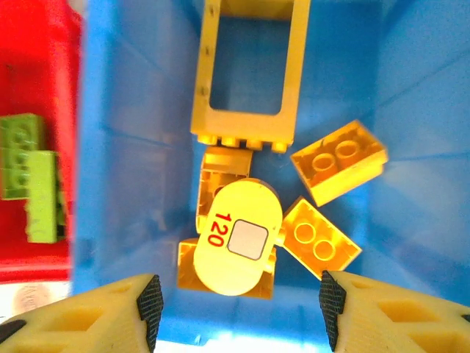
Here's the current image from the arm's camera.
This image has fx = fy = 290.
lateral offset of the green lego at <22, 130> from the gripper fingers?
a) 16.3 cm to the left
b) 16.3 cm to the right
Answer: a)
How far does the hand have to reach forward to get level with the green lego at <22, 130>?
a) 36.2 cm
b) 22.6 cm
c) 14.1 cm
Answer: c)
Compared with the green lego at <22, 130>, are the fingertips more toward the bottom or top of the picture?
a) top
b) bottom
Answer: b)
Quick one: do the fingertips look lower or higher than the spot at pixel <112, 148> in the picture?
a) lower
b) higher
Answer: a)
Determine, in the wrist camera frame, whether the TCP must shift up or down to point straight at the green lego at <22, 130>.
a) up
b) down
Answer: a)
